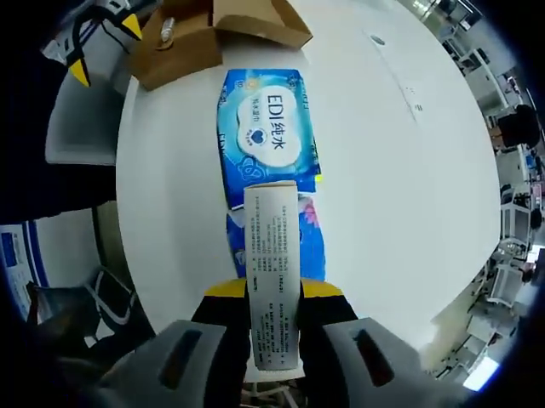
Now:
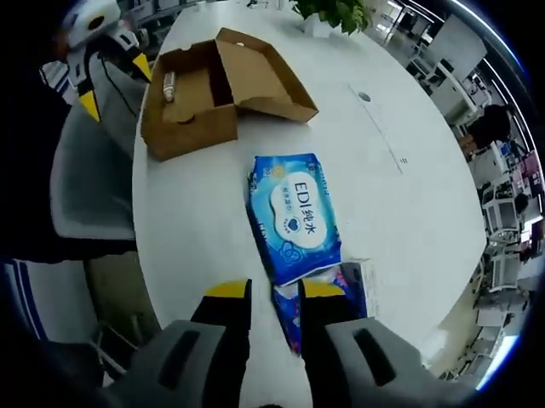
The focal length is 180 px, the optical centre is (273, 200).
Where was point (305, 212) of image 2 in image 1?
[275, 124]
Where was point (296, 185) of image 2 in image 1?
[270, 97]
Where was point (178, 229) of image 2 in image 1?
[151, 149]
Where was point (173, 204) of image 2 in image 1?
[151, 126]
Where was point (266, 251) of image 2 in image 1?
[224, 167]
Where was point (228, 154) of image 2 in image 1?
[211, 77]
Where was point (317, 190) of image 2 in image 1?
[295, 105]
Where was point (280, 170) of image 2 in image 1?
[254, 83]
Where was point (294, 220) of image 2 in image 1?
[259, 132]
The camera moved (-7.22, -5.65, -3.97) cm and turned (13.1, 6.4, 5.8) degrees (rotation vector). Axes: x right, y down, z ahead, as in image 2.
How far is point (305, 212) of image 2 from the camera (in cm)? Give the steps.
Same point in image 1: (275, 124)
Lens distortion: too large to triangulate
Depth: about 25.1 cm
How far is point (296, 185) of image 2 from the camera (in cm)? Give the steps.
Same point in image 1: (270, 97)
Lens distortion: too large to triangulate
Depth: about 26.0 cm
